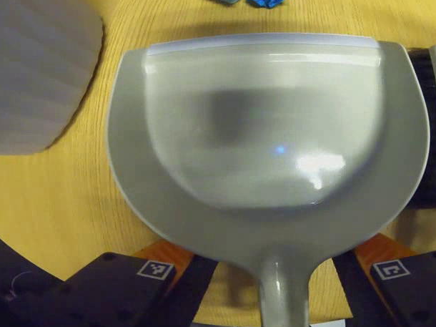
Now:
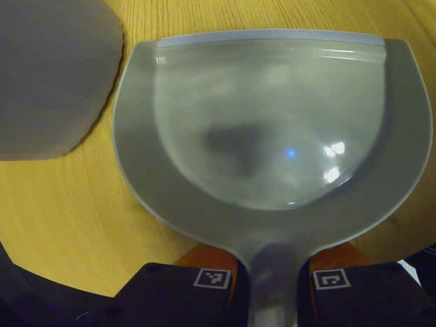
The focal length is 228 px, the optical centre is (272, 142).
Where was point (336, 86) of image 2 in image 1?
[268, 174]
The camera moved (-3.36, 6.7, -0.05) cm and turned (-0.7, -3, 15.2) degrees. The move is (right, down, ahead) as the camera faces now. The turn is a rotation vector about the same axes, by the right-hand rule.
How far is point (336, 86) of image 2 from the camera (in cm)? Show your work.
Same point in image 1: (268, 174)
Lens distortion: too large to triangulate
Depth ≈ 15.3 cm
